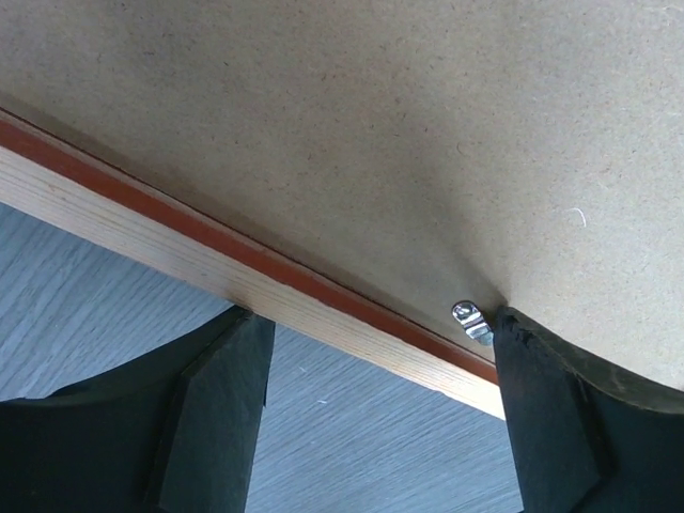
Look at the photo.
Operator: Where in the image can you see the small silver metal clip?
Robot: (470,322)
